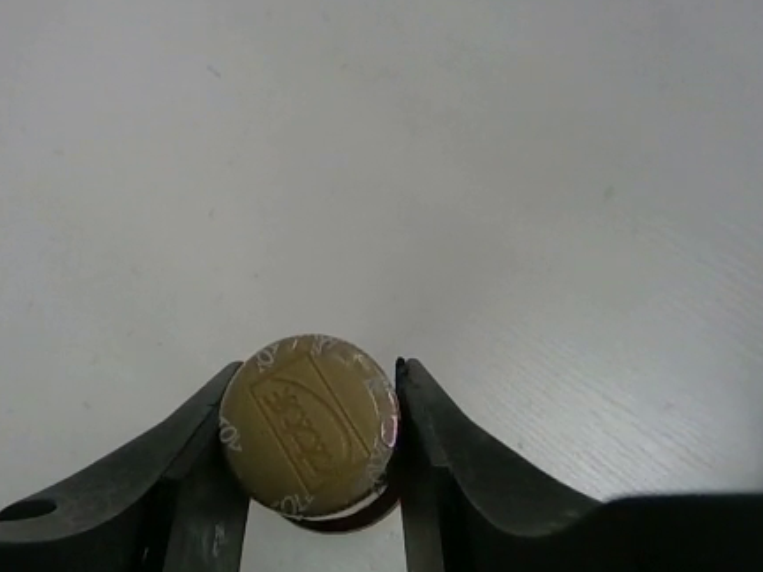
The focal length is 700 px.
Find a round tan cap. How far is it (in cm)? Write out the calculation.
Pixel: (308, 426)
Endpoints: (309, 334), (309, 519)
Size in pixels = 519 − 334 = 185 px
True size ≈ 2.8 cm
Distance = focal length × true size / size in pixels = 700 × 2.8 / 185 = 10.6 cm
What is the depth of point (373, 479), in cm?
10.4
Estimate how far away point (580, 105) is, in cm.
34.0
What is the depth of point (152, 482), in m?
0.084
